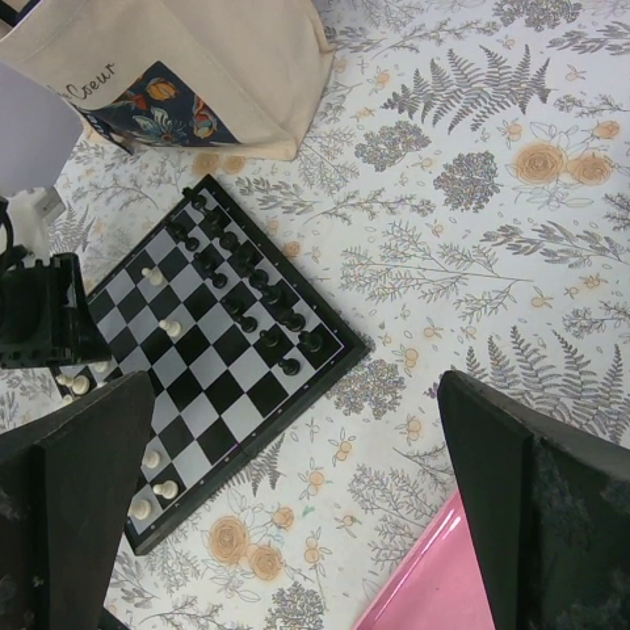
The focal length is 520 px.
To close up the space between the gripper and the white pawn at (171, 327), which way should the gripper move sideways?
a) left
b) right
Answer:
a
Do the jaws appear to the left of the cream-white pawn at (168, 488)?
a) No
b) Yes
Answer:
a
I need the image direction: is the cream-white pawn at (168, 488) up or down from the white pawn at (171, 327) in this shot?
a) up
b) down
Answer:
b
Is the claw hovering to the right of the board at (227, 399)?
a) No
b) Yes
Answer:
b
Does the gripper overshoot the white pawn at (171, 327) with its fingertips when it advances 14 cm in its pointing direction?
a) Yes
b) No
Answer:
b
